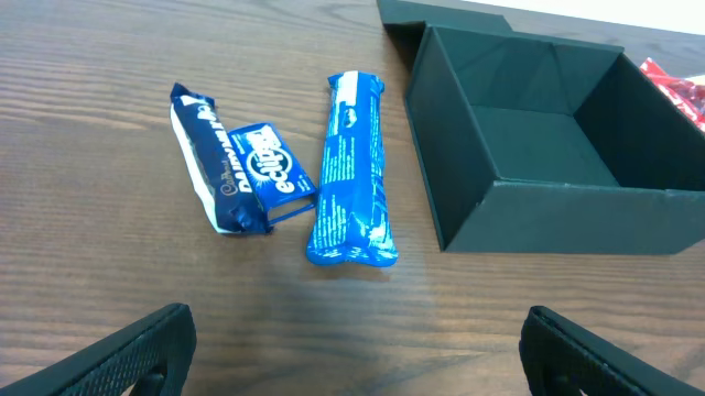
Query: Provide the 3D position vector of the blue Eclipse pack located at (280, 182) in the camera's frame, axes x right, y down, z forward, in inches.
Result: [-2.0, -0.4, 9.6]
